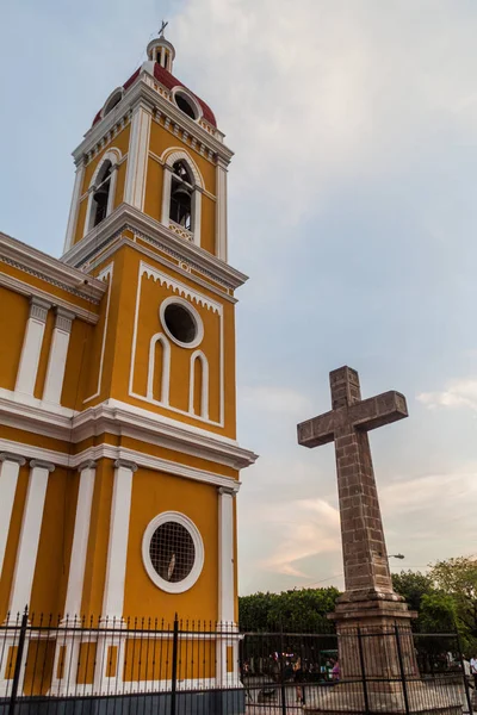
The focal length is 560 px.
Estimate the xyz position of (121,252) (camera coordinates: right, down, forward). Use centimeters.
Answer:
(-335, -301, 1608)

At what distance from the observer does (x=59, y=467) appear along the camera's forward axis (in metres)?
13.4

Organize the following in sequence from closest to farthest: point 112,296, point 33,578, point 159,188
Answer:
point 33,578 → point 112,296 → point 159,188

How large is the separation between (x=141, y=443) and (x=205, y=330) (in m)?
4.93

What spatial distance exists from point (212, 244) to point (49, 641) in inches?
513

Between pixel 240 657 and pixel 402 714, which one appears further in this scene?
pixel 240 657

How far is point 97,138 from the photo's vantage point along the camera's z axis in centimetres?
2116

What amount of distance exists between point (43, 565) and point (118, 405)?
12.7ft

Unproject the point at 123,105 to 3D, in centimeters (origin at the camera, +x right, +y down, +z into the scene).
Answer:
(-408, -895, 2002)

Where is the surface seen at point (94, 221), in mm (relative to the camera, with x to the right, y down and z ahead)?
(-4983, -4735, 19562)

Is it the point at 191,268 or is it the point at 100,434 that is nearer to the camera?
the point at 100,434

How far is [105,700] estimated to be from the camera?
1095 centimetres

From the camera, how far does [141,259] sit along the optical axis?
16.4 m

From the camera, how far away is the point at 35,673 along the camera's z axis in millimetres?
11297

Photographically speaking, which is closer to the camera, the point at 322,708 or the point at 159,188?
the point at 322,708

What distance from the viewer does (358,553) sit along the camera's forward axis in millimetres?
12172

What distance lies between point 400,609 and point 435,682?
212cm

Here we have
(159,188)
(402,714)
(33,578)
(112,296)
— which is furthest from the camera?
(159,188)

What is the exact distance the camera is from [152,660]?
12.1 meters

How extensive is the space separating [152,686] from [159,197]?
13.8 meters

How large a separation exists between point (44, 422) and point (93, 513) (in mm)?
2454

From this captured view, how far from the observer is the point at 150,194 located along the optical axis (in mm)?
18125

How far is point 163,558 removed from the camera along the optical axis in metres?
13.6
